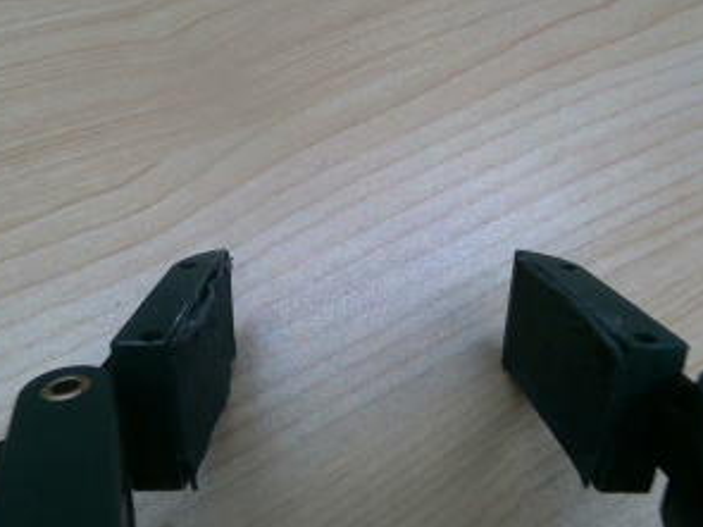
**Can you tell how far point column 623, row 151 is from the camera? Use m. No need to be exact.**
0.14 meters

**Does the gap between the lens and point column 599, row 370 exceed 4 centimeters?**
yep

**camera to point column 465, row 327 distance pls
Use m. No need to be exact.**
0.11 meters

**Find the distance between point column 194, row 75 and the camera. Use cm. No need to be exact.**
15 centimeters

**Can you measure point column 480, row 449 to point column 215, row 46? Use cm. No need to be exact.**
13 centimeters

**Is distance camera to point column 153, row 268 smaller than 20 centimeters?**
yep

